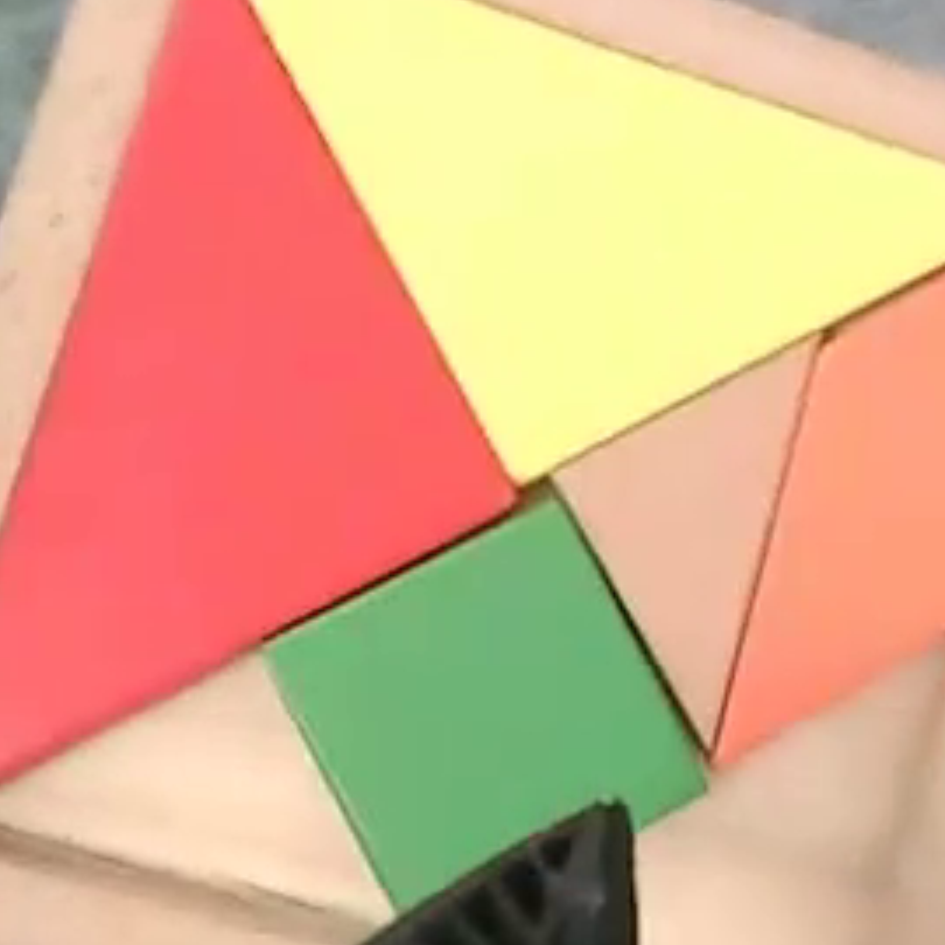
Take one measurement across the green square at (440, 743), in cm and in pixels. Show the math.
Real size ~ 3.7 cm
Opposite edges: (336, 802), (635, 634)
Size in pixels = sqrt((635 - 336)**2 + (802 - 634)**2) = 343 px
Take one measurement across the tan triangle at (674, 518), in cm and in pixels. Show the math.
Real size ~ 2.4 cm
Opposite edges: (559, 489), (763, 541)
Size in pixels = sqrt((763 - 559)**2 + (541 - 489)**2) = 211 px
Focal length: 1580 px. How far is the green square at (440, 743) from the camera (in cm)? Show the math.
Distance = focal length * real size / size in pixels = 1580 * 3.7 / 343 = 17.0 cm
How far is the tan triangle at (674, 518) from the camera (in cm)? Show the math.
Distance = focal length * real size / size in pixels = 1580 * 2.4 / 211 = 18.0 cm
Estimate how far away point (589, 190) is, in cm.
18.2
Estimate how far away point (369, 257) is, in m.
0.179
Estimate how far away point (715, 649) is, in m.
0.177
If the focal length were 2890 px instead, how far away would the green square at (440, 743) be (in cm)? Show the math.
Distance = focal length * real size / size in pixels = 2890 * 3.7 / 343 = 31.2 cm
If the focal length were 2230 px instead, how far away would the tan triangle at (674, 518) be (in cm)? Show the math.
Distance = focal length * real size / size in pixels = 2230 * 2.4 / 211 = 25.4 cm
